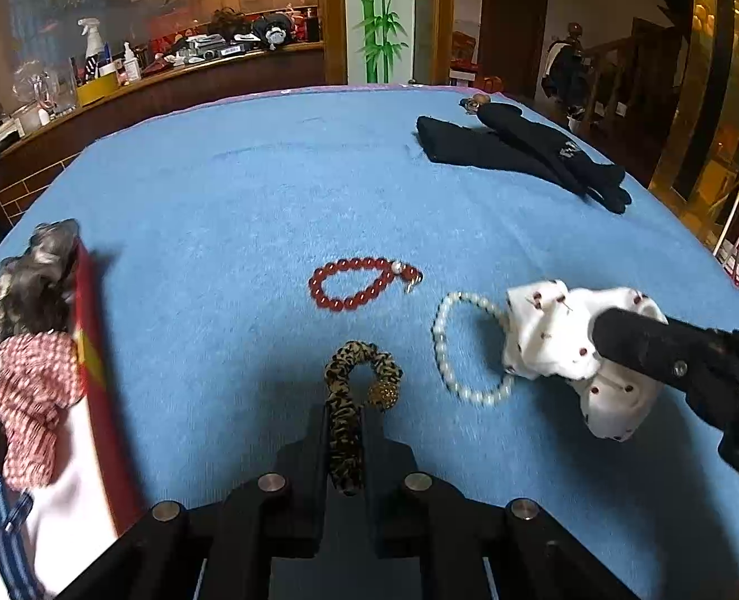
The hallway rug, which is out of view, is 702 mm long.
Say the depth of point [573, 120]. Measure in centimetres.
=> 230.4 centimetres
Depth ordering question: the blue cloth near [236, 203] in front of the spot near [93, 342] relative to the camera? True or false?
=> False
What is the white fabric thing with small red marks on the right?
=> A scrunchie
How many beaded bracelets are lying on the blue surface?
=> Two
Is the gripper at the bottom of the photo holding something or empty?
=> It is holding a leopard-print hair tie.
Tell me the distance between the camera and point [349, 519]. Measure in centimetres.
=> 11.3 centimetres
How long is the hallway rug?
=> The hallway rug is 702 mm long.
